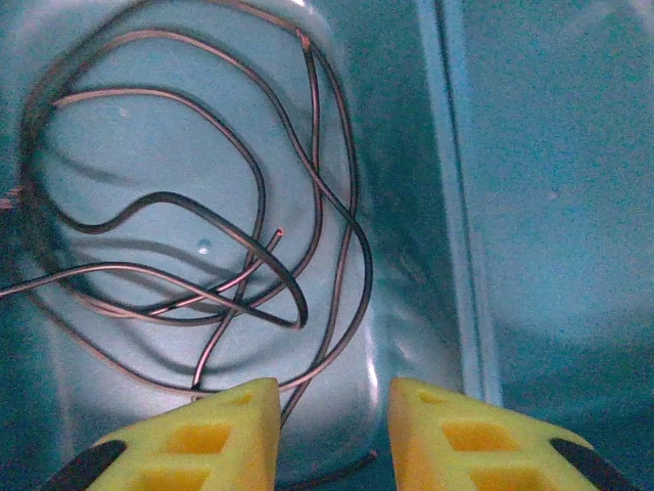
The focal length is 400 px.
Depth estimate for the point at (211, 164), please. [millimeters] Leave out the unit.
167
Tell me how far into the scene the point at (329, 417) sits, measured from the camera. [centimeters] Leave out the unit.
17
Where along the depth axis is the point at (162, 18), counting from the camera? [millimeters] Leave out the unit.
163
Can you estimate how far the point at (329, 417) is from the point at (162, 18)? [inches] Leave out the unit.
7
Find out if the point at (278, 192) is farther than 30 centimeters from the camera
No.
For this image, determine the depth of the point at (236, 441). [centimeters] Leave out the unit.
6
